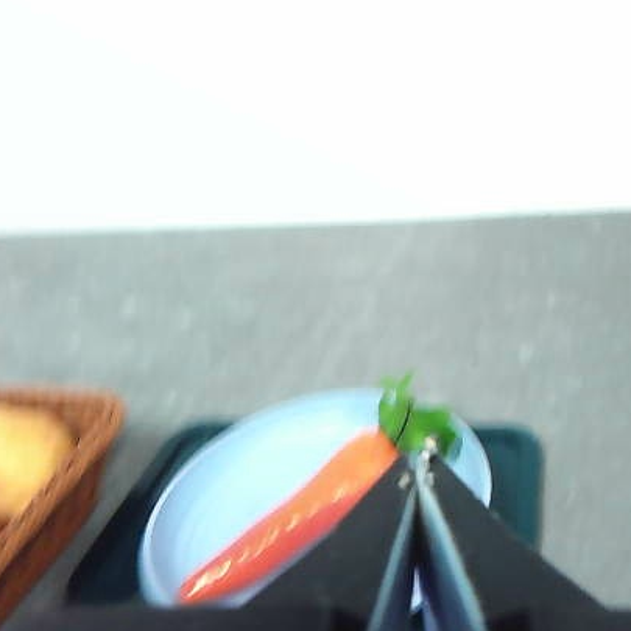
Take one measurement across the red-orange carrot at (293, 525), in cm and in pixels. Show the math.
Actual size ≈ 13.2 cm
Opposite edges: (207, 599), (392, 441)
Apparent size = √((392 − 207)² + (599 − 441)²) = 243 px
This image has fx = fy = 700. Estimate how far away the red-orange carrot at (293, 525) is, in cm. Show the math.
Distance = focal length × actual size / apparent size = 700 × 13.2 / 243 = 38.0 cm
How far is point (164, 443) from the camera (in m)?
0.504
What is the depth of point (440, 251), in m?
0.720
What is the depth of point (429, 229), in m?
0.767
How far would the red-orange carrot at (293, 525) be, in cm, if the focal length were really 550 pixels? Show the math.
Distance = focal length × actual size / apparent size = 550 × 13.2 / 243 = 29.9 cm
